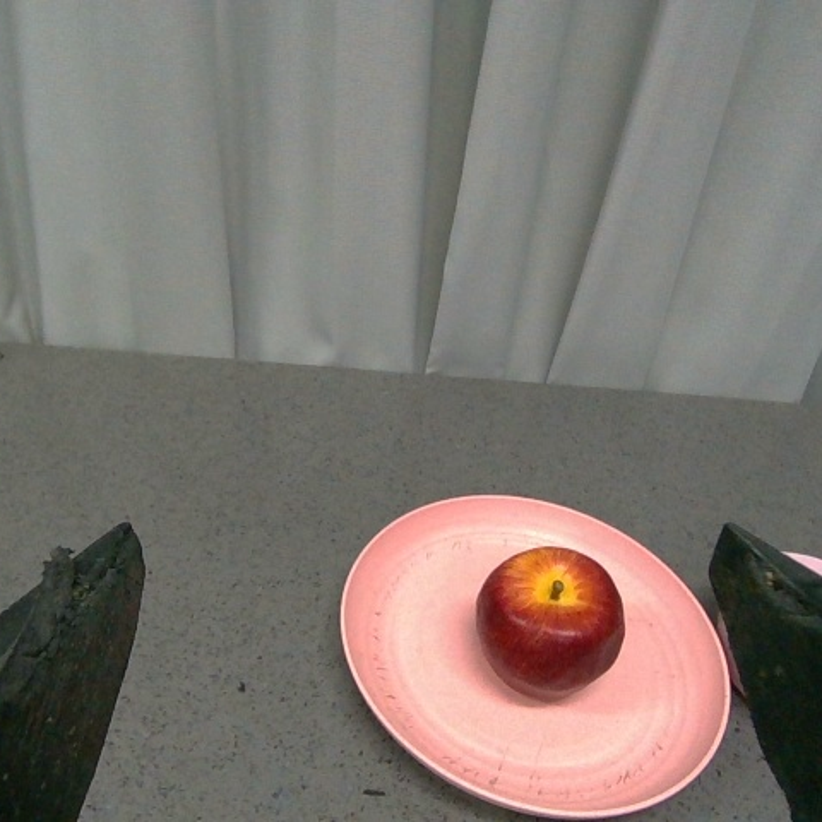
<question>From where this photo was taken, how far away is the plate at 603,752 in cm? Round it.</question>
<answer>37 centimetres</answer>
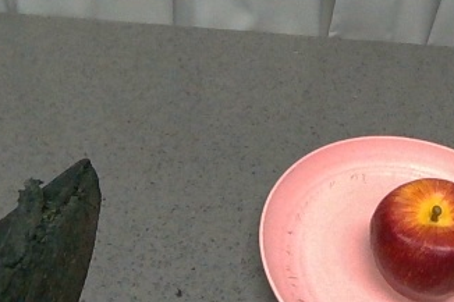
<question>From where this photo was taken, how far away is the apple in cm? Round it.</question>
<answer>36 centimetres</answer>
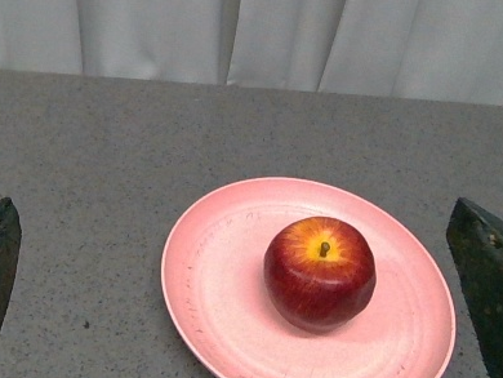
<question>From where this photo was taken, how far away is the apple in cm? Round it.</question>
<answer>35 centimetres</answer>
